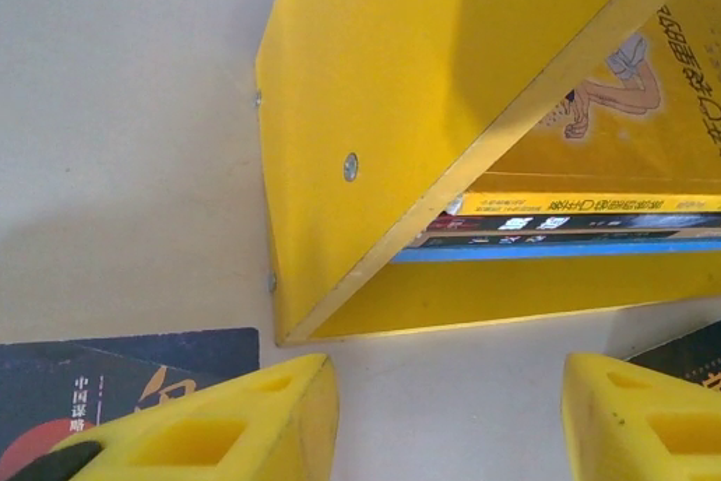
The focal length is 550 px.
Prompt: In 3D, how far are the fingertips from the book at pixel (x=674, y=127)?
Response: 0.19 metres

